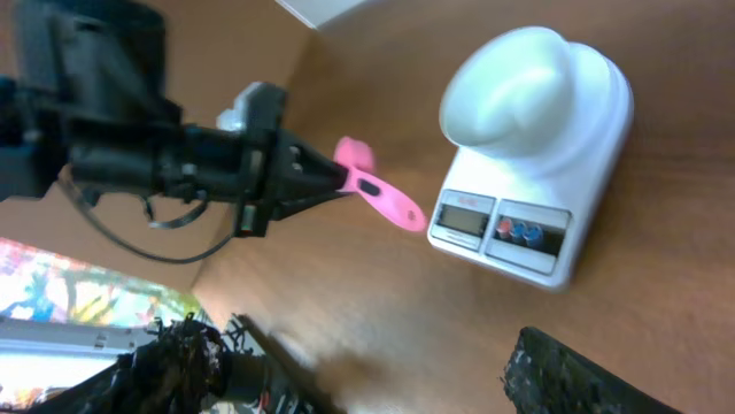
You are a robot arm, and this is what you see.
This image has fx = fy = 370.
Q: lateral offset of the scale at (x=519, y=197) from the end effector's fingertips.

14.1 cm right

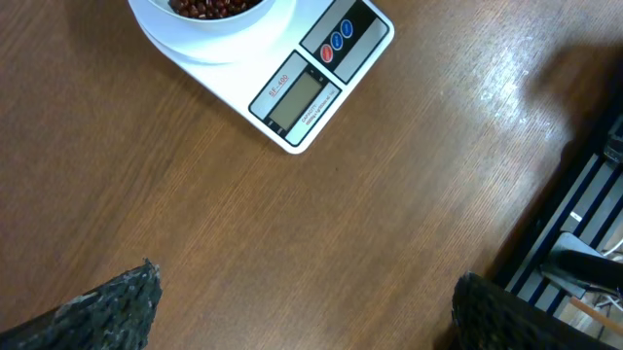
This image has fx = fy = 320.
Q: lateral offset of the scale at (x=284, y=68) from the end effector's fingertips.

2.4 cm left

